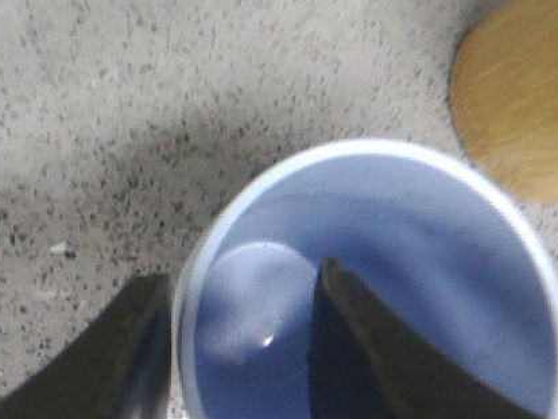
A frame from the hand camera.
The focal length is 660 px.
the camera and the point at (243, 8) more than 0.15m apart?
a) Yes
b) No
a)
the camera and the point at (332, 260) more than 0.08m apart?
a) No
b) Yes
b)
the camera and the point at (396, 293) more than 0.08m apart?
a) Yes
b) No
a)
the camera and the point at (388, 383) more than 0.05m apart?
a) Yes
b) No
a)
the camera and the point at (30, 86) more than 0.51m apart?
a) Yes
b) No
b)
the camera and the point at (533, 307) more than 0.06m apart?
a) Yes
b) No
a)
